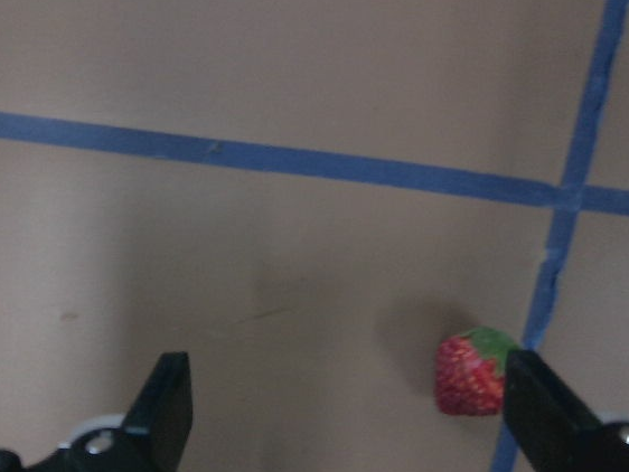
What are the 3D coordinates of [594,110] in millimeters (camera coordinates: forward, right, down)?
(200, 106, -48)

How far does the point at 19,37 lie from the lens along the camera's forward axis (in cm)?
19.5

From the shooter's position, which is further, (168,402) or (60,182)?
(60,182)

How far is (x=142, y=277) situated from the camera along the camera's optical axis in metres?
0.209

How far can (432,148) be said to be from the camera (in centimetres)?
20.2

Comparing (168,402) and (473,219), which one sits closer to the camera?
(168,402)

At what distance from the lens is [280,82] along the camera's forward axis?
19.8 cm

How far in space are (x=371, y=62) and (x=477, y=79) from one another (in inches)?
1.60

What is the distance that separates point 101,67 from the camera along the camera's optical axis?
0.197 meters

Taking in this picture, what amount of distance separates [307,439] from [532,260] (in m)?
0.118

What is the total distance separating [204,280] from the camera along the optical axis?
0.685 feet

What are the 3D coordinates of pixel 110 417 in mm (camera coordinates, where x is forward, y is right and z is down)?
(200, -79, 70)

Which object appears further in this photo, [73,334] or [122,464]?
[73,334]

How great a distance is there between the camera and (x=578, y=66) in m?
0.197

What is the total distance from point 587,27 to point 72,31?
0.192 meters

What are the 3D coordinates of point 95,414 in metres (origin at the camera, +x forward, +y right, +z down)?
(0.218, -0.092, 0.075)

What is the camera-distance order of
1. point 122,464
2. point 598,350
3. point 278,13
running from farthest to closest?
1. point 598,350
2. point 278,13
3. point 122,464

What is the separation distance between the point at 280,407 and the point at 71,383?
0.288ft

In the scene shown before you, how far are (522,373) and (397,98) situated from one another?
0.364 ft

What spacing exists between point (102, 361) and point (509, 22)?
0.681 ft

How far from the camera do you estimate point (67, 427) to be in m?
0.219

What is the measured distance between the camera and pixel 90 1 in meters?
0.193

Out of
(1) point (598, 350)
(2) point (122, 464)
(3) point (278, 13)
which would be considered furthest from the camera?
(1) point (598, 350)
